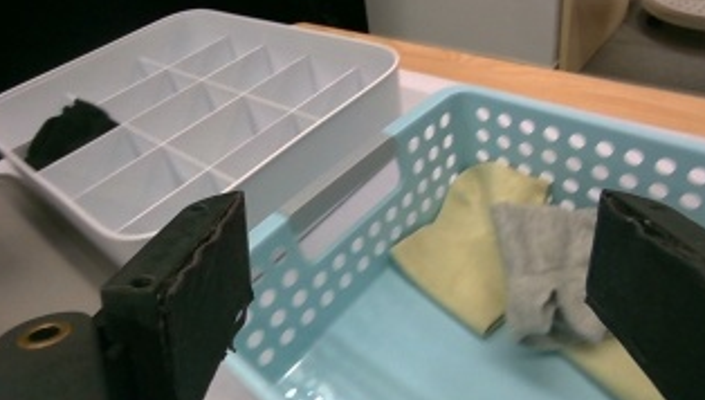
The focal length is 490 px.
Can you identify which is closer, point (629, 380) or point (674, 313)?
point (674, 313)

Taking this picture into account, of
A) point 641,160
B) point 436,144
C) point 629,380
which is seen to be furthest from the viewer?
point 436,144

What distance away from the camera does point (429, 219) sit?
320 millimetres

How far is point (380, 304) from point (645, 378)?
13.8 cm

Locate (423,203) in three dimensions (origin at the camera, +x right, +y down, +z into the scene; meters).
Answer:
(0.045, 0.002, 0.310)

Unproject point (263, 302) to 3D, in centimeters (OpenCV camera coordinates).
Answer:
(-4.3, 4.9, 24.0)

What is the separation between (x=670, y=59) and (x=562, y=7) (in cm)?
47.5

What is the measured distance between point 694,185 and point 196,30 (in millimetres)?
488

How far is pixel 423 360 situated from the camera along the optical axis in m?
0.256

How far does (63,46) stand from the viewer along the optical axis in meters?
1.105

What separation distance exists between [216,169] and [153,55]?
261 millimetres

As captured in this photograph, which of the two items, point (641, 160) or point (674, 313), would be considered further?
point (641, 160)

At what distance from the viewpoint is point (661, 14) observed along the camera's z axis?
160.8 cm

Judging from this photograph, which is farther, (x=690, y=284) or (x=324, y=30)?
(x=324, y=30)

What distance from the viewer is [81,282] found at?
0.353 m

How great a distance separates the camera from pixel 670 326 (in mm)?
74

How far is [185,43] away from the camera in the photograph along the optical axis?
0.541m

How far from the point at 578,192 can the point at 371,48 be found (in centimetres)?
19.6

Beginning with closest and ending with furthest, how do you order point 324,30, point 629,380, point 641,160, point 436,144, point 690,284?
point 690,284
point 629,380
point 641,160
point 436,144
point 324,30

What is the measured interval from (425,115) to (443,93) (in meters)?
0.024

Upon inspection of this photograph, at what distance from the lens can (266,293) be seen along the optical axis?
239 mm

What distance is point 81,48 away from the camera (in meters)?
1.140

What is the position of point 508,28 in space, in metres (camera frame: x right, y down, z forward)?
(0.490, -0.538, 1.489)
